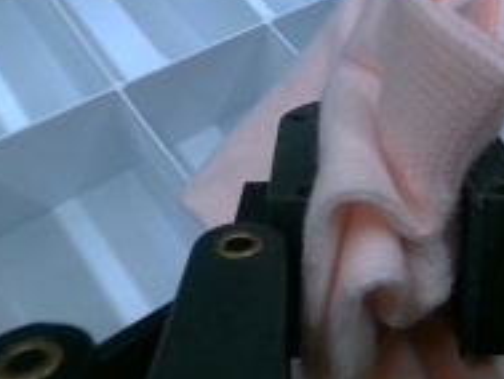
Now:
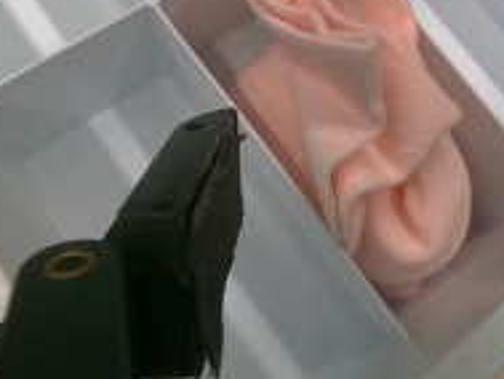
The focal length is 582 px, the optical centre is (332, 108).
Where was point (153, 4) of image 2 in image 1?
[119, 90]
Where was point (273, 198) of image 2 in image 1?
hidden
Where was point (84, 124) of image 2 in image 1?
[49, 212]
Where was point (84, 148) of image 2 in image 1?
[47, 234]
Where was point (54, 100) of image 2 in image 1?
[25, 178]
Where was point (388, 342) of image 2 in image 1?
out of view
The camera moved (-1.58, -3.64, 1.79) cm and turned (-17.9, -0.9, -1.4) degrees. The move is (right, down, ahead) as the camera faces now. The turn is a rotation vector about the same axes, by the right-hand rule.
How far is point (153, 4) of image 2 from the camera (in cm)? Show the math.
Match in image 1: (119, 90)
Lens distortion: small
With the camera's turn undone = (119, 90) rotated by (17.9, 0.9, 1.4) degrees = (119, -105)
Shift in y = -105 - 4 = -109 px
Pixels from centre = -105 - 108 = -213 px
Depth = (focal length * move down - pixels from centre * move ahead) / shift = (582 * (-3.64) - (-213) * 1.79) / (-109) = (-2118.48 - (-381.27)) / (-109) = -1737.21 / (-109) = 15.9 cm
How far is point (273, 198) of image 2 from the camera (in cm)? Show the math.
Match in image 1: hidden, so can't triangulate
Depth by eye ~ 17.8 cm
